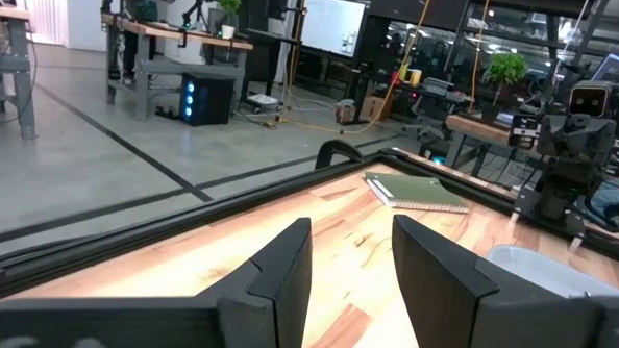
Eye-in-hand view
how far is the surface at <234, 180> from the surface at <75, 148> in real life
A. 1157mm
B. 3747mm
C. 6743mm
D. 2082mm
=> A
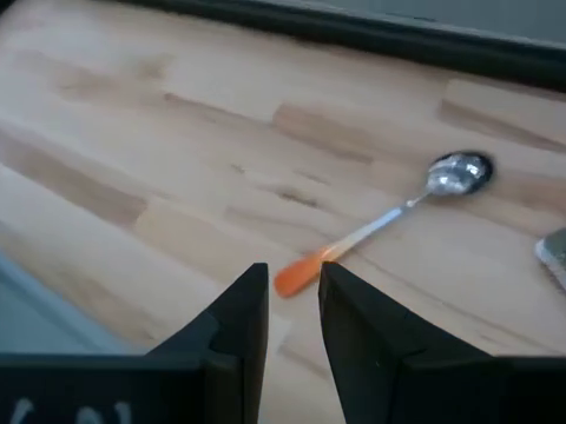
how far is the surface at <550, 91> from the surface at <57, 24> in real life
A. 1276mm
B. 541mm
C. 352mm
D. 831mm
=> B
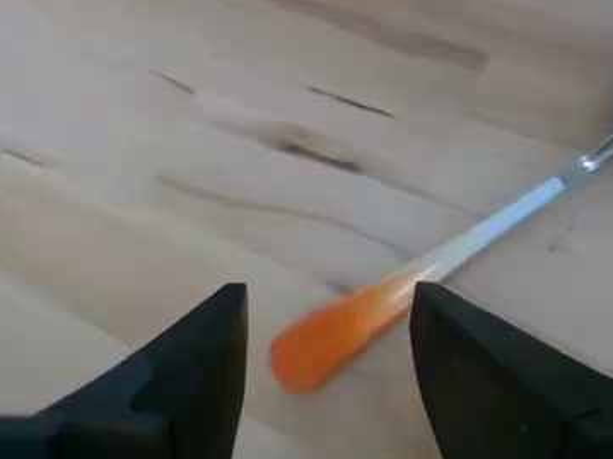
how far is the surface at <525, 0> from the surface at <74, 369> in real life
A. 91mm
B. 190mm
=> B
